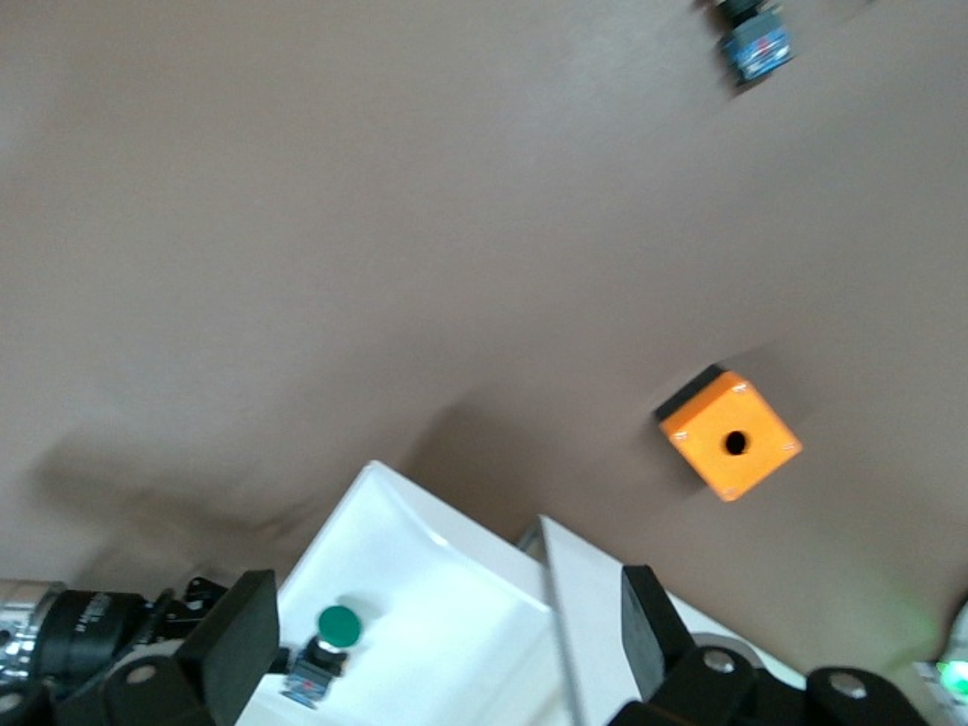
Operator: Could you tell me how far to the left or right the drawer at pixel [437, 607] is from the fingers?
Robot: 2.9 centimetres to the left.
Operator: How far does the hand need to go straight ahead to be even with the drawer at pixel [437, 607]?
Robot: About 31.3 centimetres.
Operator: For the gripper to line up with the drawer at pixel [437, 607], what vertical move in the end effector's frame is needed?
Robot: 18.3 centimetres down.
